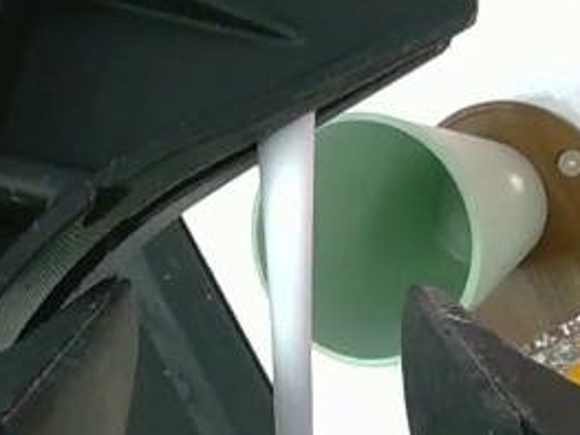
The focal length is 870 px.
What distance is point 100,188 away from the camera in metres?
0.131

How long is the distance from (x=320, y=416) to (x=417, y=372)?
0.381 m

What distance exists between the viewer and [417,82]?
1.459 ft

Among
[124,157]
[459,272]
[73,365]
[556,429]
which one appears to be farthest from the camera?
[459,272]

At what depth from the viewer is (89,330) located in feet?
0.379

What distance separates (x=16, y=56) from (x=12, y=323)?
43 millimetres

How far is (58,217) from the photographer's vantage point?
12.7 centimetres

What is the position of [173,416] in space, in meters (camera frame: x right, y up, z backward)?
(-0.075, -0.128, -0.563)

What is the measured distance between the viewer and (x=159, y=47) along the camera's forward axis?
0.483 ft

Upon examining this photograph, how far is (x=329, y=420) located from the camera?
0.500 m

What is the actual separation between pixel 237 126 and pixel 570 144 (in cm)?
27.3

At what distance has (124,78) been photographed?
0.145 m

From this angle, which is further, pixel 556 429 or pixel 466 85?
pixel 466 85

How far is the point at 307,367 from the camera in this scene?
145 mm

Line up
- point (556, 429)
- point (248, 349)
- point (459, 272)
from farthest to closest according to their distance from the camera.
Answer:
1. point (248, 349)
2. point (459, 272)
3. point (556, 429)

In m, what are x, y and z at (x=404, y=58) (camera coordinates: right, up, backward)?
(0.020, 0.028, -0.155)

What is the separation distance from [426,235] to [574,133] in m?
0.081

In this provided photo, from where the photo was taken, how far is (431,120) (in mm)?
444

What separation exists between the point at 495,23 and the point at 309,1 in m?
0.289

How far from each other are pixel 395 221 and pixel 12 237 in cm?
27.3

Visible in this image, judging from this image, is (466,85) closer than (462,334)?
No

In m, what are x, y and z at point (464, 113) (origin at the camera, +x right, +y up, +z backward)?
(0.081, 0.048, -0.404)

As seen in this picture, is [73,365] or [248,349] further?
[248,349]
